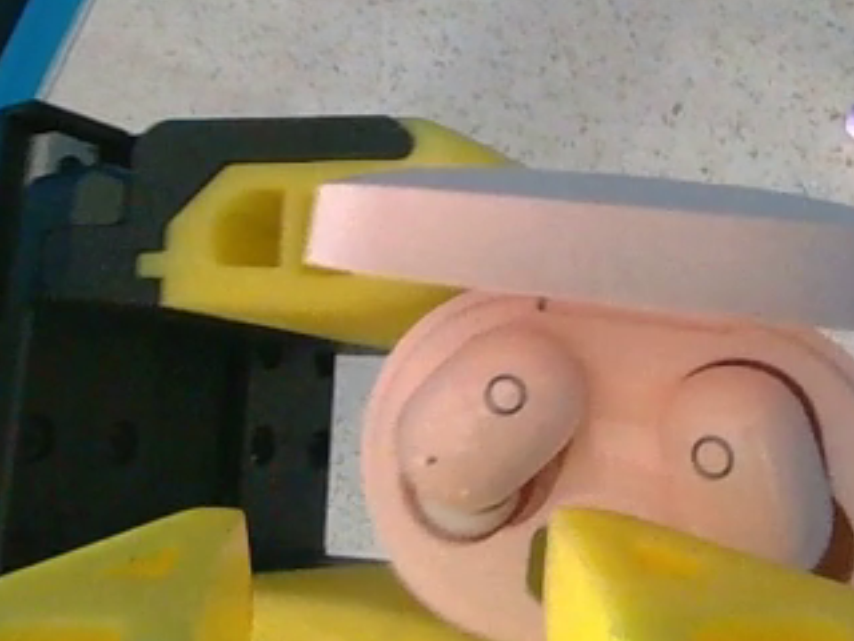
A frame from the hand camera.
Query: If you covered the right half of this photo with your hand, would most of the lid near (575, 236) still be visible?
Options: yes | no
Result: no
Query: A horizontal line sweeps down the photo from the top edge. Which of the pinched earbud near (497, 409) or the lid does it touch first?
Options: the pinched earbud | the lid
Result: the lid
